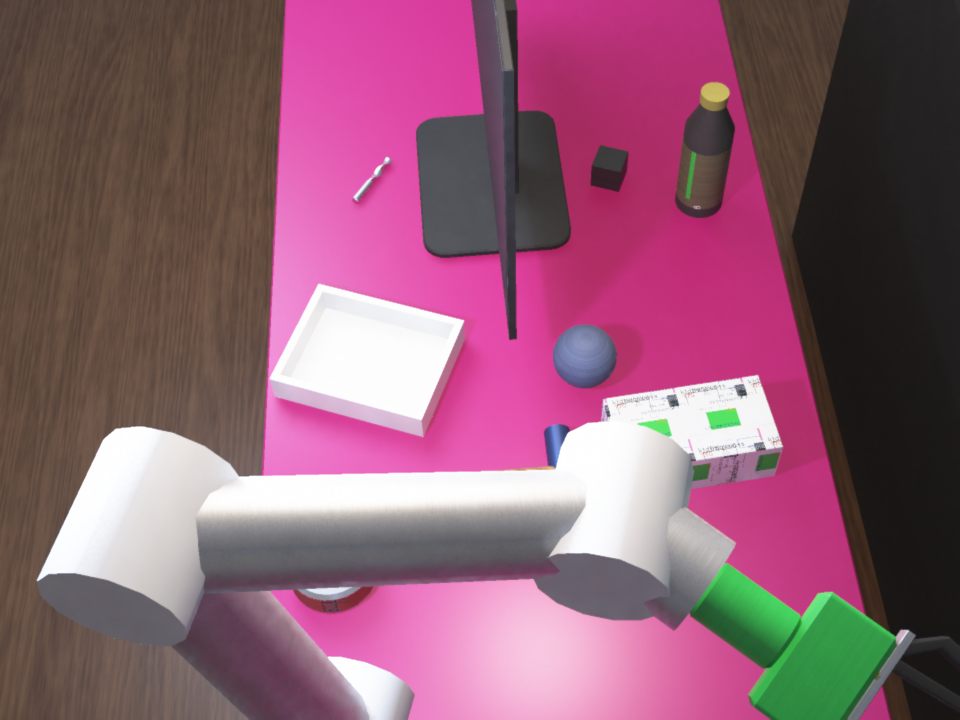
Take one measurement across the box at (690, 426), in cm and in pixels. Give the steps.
Actual size ≈ 10.0 cm
Opposite edges: (684, 387), (700, 487)
Size in the image = sqrt((700 - 684)^2 + (487 - 387)^2) = 101 px
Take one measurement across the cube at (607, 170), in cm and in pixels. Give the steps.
Actual size ≈ 4.7 cm
Opposite edges: (604, 188), (613, 148)
Size in the image = sqrt((613 - 604)^2 + (188 - 148)^2) = 41 px
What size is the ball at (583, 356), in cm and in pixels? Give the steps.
Actual size ≈ 6.4 cm
Opposite edges: (562, 378), (606, 334)
Size in the image = sqrt((606 - 562)^2 + (378 - 334)^2) = 62 px
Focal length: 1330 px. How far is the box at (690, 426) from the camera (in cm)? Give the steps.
Depth = focal length * actual size / size in the image = 1330 * 10.0 / 101 = 131.7 cm
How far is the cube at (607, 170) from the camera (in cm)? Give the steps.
Depth = focal length * actual size / size in the image = 1330 * 4.7 / 41 = 152.5 cm
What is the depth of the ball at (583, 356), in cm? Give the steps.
Depth = focal length * actual size / size in the image = 1330 * 6.4 / 62 = 137.3 cm
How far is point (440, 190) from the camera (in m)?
1.559
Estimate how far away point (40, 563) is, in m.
2.068
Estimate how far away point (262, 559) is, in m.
0.765
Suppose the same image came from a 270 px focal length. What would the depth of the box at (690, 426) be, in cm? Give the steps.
Depth = focal length * actual size / size in the image = 270 * 10.0 / 101 = 26.7 cm
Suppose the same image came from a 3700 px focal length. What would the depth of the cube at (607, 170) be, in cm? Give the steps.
Depth = focal length * actual size / size in the image = 3700 * 4.7 / 41 = 424.1 cm
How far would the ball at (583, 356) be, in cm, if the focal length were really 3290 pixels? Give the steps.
Depth = focal length * actual size / size in the image = 3290 * 6.4 / 62 = 339.6 cm
